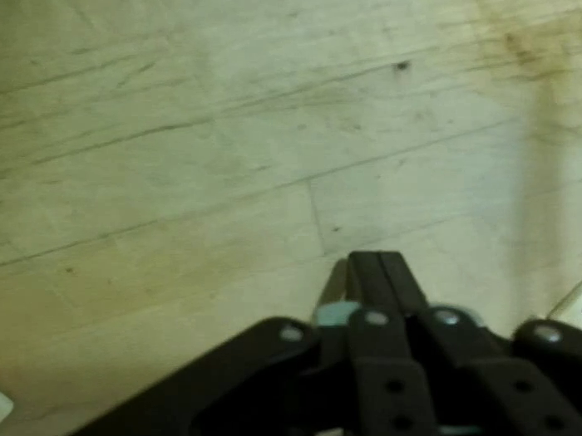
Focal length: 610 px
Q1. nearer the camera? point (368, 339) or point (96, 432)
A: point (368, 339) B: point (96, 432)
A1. B

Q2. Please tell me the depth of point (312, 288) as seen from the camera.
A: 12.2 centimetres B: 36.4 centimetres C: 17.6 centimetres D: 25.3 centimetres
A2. C

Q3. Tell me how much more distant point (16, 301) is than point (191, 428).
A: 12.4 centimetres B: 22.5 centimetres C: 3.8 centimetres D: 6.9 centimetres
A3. D

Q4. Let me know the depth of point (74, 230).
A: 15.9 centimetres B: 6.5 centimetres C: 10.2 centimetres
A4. A

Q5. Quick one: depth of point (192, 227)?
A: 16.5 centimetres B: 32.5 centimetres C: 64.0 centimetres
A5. A

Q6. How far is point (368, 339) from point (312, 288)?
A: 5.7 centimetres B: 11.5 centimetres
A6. A

